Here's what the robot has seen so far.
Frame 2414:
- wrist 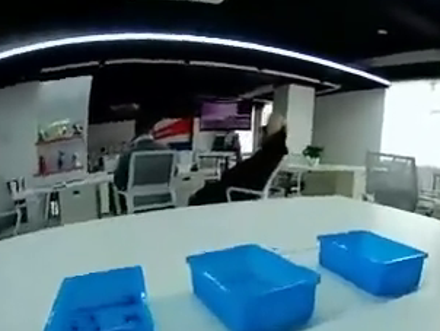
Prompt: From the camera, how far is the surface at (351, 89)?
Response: It's about 4.97 metres away.

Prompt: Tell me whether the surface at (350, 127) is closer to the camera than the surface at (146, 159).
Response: no

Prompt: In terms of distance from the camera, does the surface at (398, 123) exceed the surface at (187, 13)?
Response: yes

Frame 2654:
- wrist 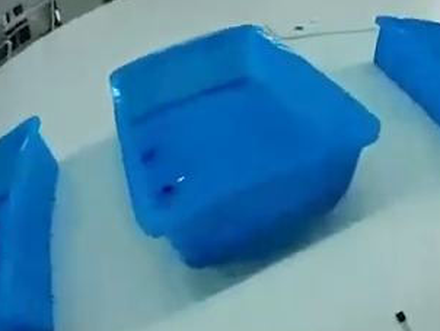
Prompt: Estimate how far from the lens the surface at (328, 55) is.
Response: The camera is 0.30 metres from the surface at (328, 55).

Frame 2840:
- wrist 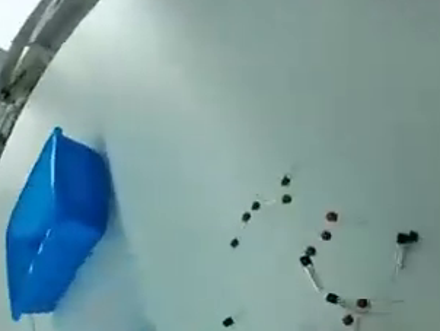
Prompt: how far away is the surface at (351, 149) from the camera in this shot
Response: That's 0.15 metres.

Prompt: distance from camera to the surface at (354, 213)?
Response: That's 0.14 metres.

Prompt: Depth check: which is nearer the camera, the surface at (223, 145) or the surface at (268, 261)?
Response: Should be the surface at (268, 261).

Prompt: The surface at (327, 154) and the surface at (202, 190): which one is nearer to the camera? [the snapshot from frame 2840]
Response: the surface at (327, 154)

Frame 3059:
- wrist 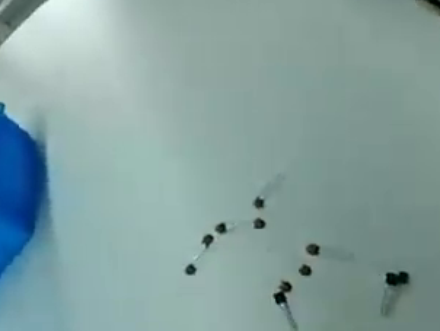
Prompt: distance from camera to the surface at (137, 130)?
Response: Approximately 0.20 metres.

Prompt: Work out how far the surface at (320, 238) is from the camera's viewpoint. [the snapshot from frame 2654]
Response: 0.16 metres.

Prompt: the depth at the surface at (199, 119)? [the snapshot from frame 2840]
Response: Depth: 0.23 metres.

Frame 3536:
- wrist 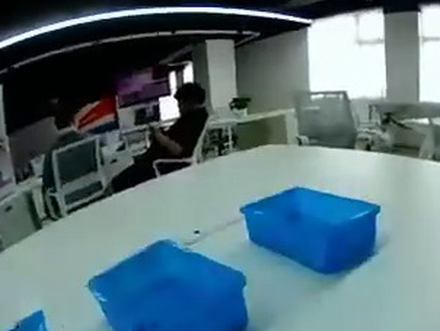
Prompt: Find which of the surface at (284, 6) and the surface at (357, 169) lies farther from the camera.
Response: Probably the surface at (284, 6).

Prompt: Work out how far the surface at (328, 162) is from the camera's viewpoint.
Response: Maybe 0.87 metres.

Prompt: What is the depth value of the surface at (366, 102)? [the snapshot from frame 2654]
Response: The surface at (366, 102) sits about 0.24 metres away.

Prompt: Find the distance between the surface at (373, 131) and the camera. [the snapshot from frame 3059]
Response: The camera is 0.14 metres from the surface at (373, 131).

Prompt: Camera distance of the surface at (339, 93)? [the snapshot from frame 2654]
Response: Estimated at 0.16 metres.

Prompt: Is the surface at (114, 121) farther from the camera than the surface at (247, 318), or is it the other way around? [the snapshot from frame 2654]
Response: The surface at (114, 121) sits farther back.

